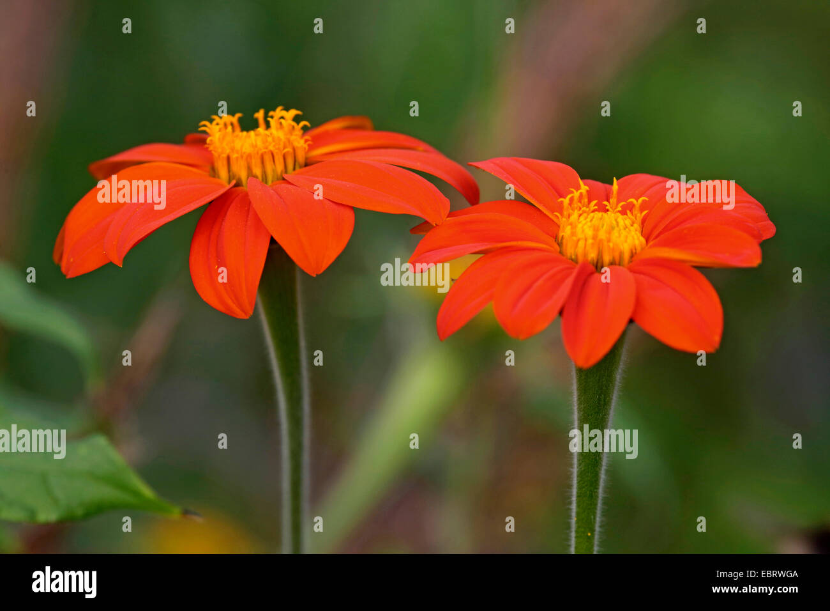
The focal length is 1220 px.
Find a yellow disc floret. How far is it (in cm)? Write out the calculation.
Location: (256, 146)
Edge pixels: (208, 149), (308, 142)
Size in pixels = √((308 − 208)² + (149 − 142)²) = 100 px
True size ≈ 1.8 cm
Depth = focal length × true size / size in pixels = 1220 × 1.8 / 100 = 22.0 cm
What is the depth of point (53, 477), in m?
0.197
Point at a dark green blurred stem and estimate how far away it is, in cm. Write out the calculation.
Location: (289, 386)
Edge pixels: (279, 246), (299, 553)
Size in pixels = √((299 − 279)² + (553 − 246)²) = 308 px
True size ≈ 5.6 cm
Depth = focal length × true size / size in pixels = 1220 × 5.6 / 308 = 22.2 cm
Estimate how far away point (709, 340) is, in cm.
17.8
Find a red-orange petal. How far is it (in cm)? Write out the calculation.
Location: (417, 163)
Edge pixels: (320, 155), (477, 185)
Size in pixels = √((477 − 320)² + (185 − 155)²) = 160 px
True size ≈ 2.8 cm
Depth = focal length × true size / size in pixels = 1220 × 2.8 / 160 = 21.4 cm
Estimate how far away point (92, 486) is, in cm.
19.5
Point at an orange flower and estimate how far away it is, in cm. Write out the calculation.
Location: (256, 196)
Edge pixels: (60, 232), (465, 169)
Size in pixels = √((465 − 60)² + (232 − 169)²) = 410 px
True size ≈ 6.9 cm
Depth = focal length × true size / size in pixels = 1220 × 6.9 / 410 = 20.5 cm
